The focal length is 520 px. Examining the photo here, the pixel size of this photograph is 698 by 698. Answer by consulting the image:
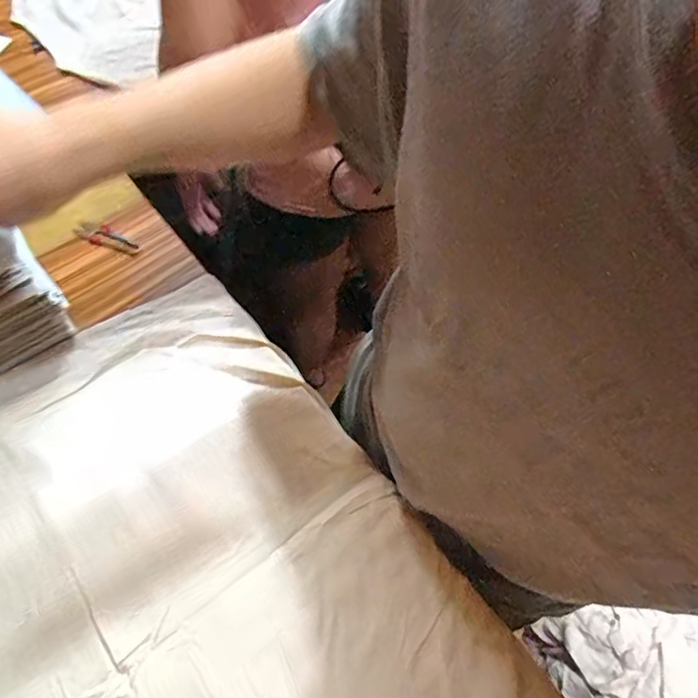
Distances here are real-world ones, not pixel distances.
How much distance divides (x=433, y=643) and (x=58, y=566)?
0.349 m

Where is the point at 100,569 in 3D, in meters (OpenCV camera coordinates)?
(-0.231, 0.205, 0.487)

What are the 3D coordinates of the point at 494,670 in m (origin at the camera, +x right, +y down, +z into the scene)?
(0.125, 0.275, 0.447)

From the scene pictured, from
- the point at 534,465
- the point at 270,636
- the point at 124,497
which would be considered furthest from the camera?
the point at 124,497

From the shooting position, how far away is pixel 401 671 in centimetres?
45.0

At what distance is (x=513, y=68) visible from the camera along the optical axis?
20.6cm

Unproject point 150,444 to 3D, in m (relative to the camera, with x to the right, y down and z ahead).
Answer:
(-0.208, 0.100, 0.548)

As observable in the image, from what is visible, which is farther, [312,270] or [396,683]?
[312,270]

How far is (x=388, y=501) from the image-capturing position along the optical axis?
51.9 centimetres

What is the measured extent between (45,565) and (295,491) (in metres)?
0.238

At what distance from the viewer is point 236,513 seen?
1.691 ft

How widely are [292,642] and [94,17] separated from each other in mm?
1030

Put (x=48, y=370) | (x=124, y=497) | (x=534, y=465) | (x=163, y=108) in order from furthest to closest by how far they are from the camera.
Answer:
(x=48, y=370) → (x=124, y=497) → (x=163, y=108) → (x=534, y=465)

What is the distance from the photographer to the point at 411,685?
1.460ft

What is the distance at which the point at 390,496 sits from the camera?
0.522 meters

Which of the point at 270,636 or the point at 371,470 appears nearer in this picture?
the point at 270,636

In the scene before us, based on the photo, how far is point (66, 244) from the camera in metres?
0.682

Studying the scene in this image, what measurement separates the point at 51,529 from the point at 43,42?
0.837 m

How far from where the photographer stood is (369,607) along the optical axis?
474 mm

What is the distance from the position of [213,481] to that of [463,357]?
324 mm

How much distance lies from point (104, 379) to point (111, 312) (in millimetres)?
95

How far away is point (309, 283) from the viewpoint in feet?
3.504

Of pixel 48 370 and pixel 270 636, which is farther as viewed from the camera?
pixel 48 370
